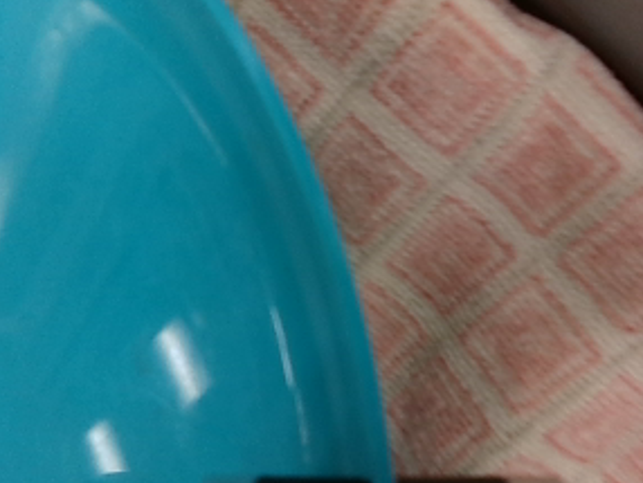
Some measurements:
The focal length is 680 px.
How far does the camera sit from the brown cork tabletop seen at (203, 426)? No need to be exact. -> brown cork tabletop not visible
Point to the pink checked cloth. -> (513, 225)
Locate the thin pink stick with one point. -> not in frame
